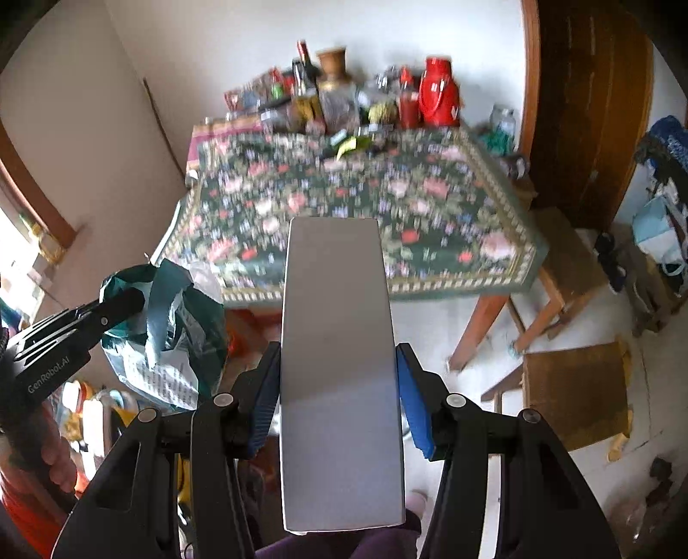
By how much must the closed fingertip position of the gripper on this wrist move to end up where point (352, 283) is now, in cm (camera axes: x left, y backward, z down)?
(-0.7, -0.3, -3.7)

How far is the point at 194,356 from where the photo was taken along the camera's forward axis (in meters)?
0.165

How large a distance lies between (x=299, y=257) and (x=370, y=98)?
0.734 m

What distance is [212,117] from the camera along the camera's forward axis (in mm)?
867

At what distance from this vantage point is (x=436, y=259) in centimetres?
34.8

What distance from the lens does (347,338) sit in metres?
0.115

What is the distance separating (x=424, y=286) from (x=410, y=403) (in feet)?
1.092

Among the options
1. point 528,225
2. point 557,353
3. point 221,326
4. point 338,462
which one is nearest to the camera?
point 338,462

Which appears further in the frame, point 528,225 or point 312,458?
point 528,225

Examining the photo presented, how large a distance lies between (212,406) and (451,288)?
0.399 meters

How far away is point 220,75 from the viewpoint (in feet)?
2.353

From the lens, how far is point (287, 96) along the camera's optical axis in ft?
1.801

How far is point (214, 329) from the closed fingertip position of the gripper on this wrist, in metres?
0.101

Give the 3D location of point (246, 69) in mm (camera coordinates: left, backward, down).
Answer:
(336, -707, -808)

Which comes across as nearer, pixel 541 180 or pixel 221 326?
pixel 221 326

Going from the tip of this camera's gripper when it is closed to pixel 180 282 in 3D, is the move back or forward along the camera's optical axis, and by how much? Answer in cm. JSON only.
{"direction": "forward", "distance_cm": 1.9}

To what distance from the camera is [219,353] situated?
0.603ft

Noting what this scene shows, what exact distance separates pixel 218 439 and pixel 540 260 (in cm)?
43.6

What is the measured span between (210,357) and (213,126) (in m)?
0.811

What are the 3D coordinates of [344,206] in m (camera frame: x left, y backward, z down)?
(-0.014, -0.443, -0.134)

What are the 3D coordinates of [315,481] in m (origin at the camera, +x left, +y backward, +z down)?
(0.008, -0.080, 0.075)

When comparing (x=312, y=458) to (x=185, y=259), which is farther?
(x=185, y=259)

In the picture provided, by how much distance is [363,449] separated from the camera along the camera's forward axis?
8.9 centimetres

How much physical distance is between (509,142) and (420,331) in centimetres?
81.7

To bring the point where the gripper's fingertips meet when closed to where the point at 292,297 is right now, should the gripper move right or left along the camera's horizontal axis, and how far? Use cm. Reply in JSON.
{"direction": "left", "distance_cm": 2.2}

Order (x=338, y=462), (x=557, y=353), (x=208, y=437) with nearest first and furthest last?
1. (x=208, y=437)
2. (x=338, y=462)
3. (x=557, y=353)

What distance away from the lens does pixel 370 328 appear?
119 mm
